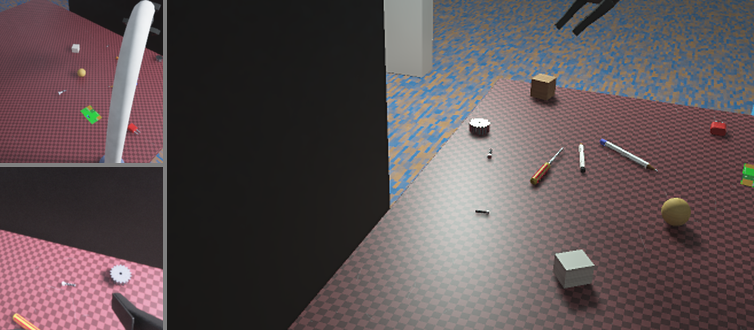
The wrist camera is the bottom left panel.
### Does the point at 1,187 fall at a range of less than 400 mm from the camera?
no

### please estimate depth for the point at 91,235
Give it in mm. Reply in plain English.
About 899 mm.

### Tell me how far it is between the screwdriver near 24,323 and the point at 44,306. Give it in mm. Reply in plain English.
49 mm or so.

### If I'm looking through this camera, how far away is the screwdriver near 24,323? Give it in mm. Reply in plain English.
It's roughly 337 mm from the lens.

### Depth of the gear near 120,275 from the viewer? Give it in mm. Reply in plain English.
378 mm from the camera.

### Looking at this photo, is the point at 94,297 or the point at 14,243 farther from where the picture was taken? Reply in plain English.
The point at 14,243 is farther.

